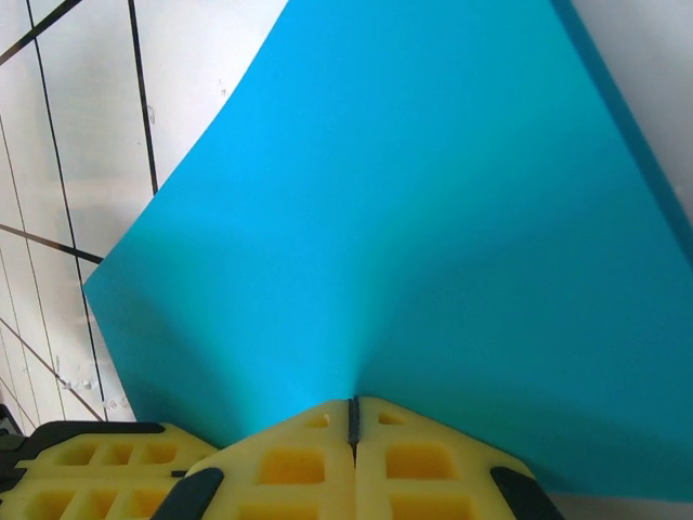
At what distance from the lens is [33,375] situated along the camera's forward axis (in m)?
0.365

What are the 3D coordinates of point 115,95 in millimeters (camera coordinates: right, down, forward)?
(-80, -58, 147)

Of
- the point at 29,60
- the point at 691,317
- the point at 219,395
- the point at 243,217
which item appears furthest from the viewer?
the point at 29,60

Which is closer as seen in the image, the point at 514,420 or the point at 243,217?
the point at 514,420

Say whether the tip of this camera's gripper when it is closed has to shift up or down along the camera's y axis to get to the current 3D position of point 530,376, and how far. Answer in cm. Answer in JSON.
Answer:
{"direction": "up", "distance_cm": 1.7}

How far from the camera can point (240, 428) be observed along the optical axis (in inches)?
5.15

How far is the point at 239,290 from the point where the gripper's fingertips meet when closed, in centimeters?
4.6

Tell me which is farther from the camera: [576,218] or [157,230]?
[157,230]

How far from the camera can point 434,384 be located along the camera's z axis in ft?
0.255

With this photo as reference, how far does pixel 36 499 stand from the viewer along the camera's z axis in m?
0.113

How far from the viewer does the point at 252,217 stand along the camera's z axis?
0.103m

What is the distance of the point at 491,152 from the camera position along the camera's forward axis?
2.40 inches

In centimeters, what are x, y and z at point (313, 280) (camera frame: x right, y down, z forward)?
(-0.7, 0.3, 9.4)

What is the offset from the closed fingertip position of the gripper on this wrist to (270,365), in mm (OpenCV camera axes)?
(-22, -8, 20)

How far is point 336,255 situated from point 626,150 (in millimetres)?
52

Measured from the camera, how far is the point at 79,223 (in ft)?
0.657

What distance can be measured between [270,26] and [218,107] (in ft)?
0.087

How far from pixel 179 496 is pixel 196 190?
81mm

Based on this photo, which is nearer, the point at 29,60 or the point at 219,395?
the point at 219,395

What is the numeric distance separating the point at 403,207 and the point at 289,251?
0.109 ft

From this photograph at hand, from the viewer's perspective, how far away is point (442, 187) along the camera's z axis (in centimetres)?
6.8

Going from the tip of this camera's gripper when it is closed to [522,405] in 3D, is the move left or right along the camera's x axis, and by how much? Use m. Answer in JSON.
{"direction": "right", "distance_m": 0.026}

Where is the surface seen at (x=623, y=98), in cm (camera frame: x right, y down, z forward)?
(3.4, -2.0, 5.2)

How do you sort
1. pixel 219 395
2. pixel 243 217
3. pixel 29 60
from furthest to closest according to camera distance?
pixel 29 60 > pixel 219 395 > pixel 243 217

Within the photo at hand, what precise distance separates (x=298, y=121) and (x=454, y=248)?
4.1 centimetres

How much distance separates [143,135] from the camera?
139 mm

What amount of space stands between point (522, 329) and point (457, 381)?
1.6 centimetres
